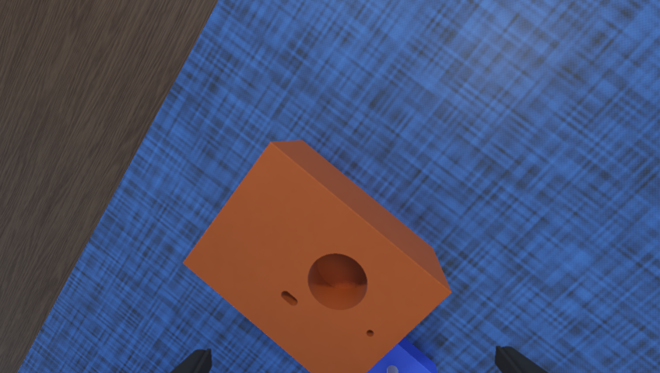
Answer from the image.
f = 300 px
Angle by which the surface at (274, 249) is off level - 0°
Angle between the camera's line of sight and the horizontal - 76°
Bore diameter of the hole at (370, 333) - 0.004m
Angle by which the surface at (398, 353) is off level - 0°
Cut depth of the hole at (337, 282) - 0.025m
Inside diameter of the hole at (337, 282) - 0.034m
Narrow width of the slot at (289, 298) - 0.005m
